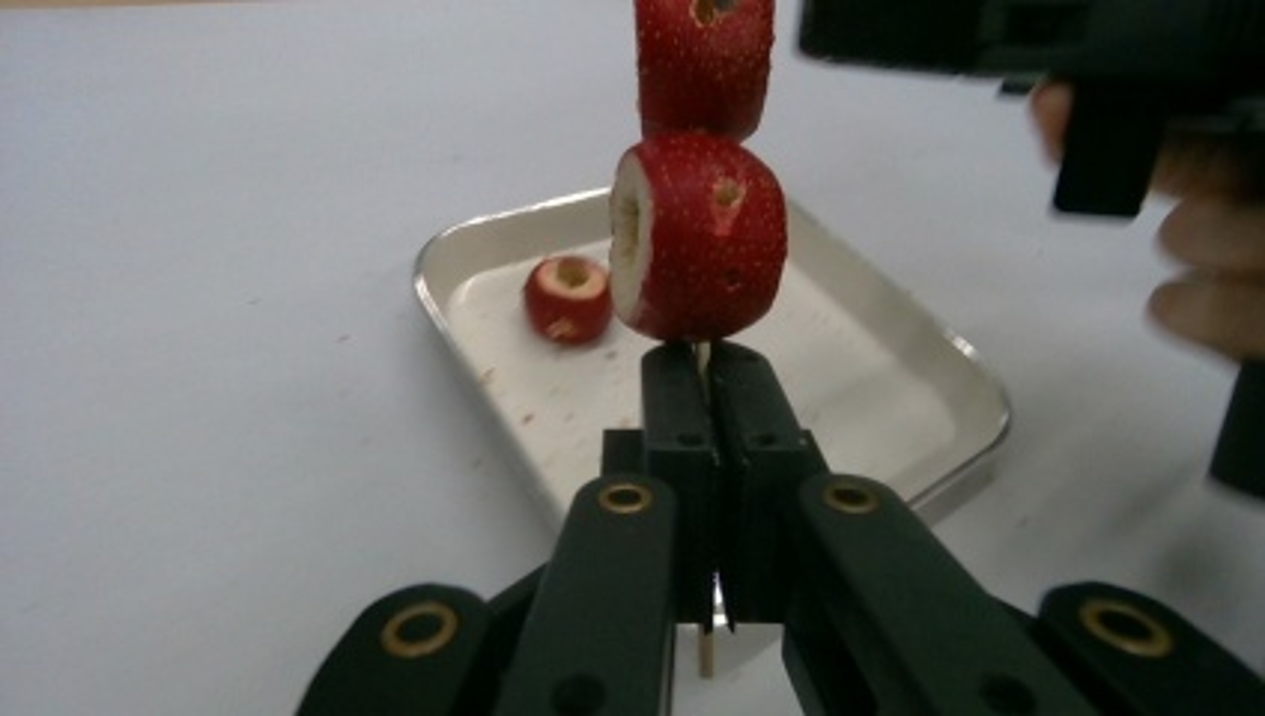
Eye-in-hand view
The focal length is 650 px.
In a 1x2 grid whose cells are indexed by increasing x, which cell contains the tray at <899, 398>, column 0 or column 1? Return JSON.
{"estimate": "column 1"}
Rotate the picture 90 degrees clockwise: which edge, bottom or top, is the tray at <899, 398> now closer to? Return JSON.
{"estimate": "bottom"}
